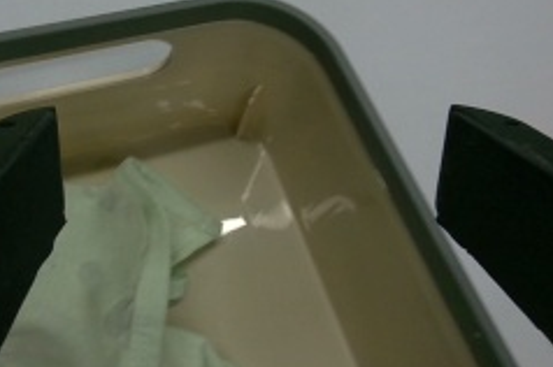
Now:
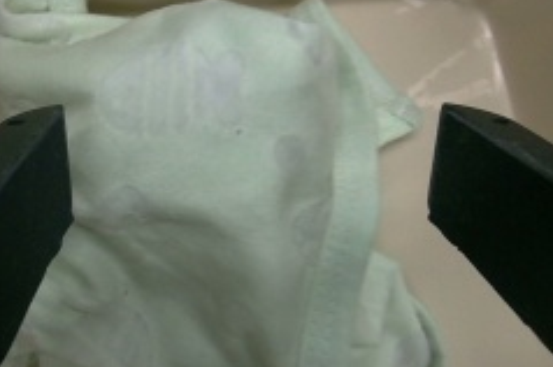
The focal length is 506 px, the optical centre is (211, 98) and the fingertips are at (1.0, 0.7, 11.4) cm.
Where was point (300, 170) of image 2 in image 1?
[100, 283]
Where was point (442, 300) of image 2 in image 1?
[257, 361]
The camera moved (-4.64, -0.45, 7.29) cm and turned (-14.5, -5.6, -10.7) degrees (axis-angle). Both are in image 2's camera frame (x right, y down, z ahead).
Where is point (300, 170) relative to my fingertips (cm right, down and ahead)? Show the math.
Same point in image 1: (100, 283)
Lens distortion: small
Corrected for the turn = (100, 283) rotated by (14.5, 5.6, 10.7) degrees = (137, 129)
Disparity in x = 137 − 300 = -163 px
Pixels from centre = 137 − 211 = -74 px
Depth = (focal length × move right − pixels from centre × move ahead) ÷ disparity = (506 × (-4.64) − (-74) × 7.29) ÷ (-163) = (-2347.84 − (-539.46)) ÷ (-163) = -1808.38 ÷ (-163) = 11.1 cm
Right of the camera = (x − centre x) × depth ÷ focal length = (300 − 211) × 11.1 ÷ 506 = 2.0 cm
Down from the camera = (y − centre y) × depth ÷ focal length = (170 − 98) × 11.1 ÷ 506 = 1.6 cm
Offset = (right, down, depth) − fingertips = (2.0, 1.6, 11.1) − (1.0, 0.7, 11.4) = (1.0, 0.9, -0.3) cm
Is that point where the fingertips would close? yes
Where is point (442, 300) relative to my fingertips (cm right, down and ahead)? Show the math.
Same point in image 1: (257, 361)
Lens distortion: small
Corrected for the turn = (257, 361) rotated by (14.5, 5.6, 10.7) degrees = (266, 224)
Disparity in x = 266 − 442 = -176 px
Pixels from centre = 266 − 211 = 55 px
Depth = (focal length × move right − pixels from centre × move ahead) ÷ disparity = (506 × (-4.64) − 55 × 7.29) ÷ (-176) = (-2347.84 − 400.95) ÷ (-176) = -2748.79 ÷ (-176) = 15.6 cm
Right of the camera = (x − centre x) × depth ÷ focal length = (442 − 211) × 15.6 ÷ 506 = 7.1 cm
Down from the camera = (y − centre y) × depth ÷ focal length = (300 − 98) × 15.6 ÷ 506 = 6.2 cm
Offset = (right, down, depth) − fingertips = (7.1, 6.2, 15.6) − (1.0, 0.7, 11.4) = (6.1, 5.5, 4.2) cm
Is that point where the fingertips would close? no
